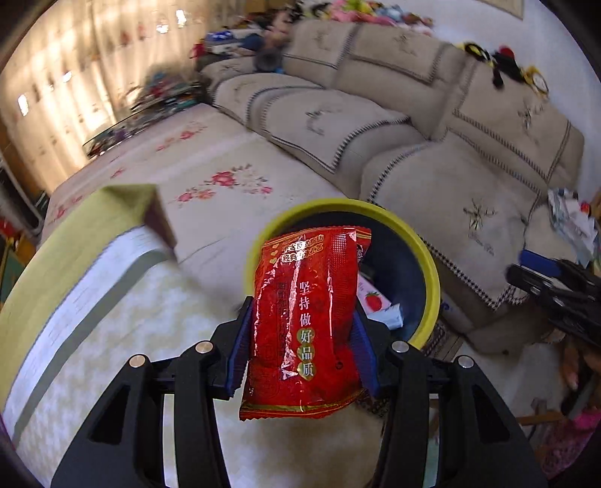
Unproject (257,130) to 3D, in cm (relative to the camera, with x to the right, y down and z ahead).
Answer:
(-25.1, -71.3, 127.1)

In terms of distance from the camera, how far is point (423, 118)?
3.067ft

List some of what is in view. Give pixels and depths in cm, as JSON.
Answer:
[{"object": "yellow-rimmed dark bin", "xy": [432, 270], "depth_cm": 25.6}, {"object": "shiny red snack packet", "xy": [304, 323], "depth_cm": 9.6}]

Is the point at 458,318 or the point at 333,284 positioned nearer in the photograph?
the point at 333,284

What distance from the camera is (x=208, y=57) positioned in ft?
4.554

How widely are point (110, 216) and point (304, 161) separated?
3.179 feet

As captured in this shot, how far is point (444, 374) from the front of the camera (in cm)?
6.2

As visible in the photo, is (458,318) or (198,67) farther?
(198,67)

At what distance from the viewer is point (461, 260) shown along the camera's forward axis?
1.953 ft

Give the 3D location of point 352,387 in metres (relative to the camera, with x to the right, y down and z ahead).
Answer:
(0.024, 0.062, 0.087)

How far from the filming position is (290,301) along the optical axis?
0.100 metres

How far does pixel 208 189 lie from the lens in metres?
1.030

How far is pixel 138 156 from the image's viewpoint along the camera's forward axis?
4.190 ft

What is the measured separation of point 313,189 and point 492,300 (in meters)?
0.856

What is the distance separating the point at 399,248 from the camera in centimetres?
30.4

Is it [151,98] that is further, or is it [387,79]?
[151,98]

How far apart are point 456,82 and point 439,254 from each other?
93.2 cm

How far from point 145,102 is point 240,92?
125.6 centimetres
